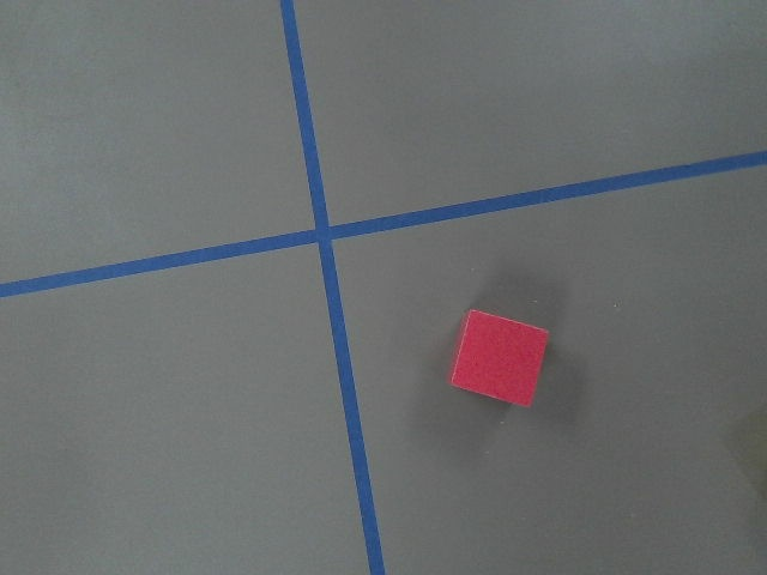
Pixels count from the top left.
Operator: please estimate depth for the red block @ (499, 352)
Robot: The picture puts the red block @ (499, 352) at a depth of 13.7 inches.
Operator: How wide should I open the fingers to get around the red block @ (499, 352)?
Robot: A grasp on the red block @ (499, 352) requires a jaw opening of about 2.1 inches.
